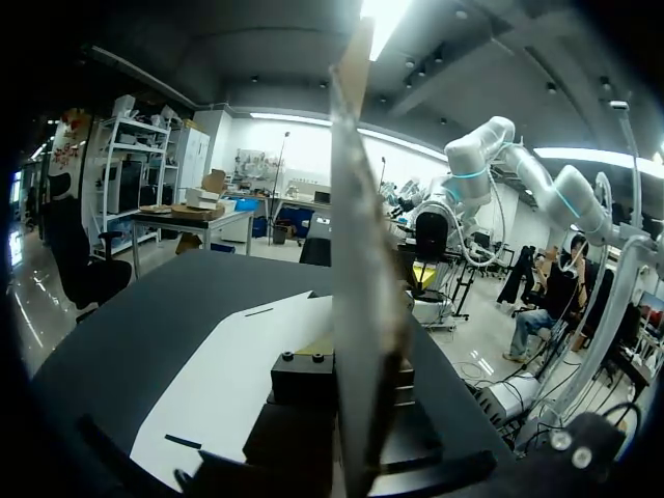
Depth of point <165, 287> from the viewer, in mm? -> Somewhere near 377 mm.
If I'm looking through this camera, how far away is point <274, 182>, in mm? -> 4211 mm or so.
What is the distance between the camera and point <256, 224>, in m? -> It's roughly 3.860 m from the lens.
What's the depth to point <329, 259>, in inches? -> Estimated at 44.7 in.
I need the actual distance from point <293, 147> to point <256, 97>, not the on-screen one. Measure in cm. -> About 147.5 cm.
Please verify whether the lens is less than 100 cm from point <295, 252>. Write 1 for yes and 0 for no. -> 0
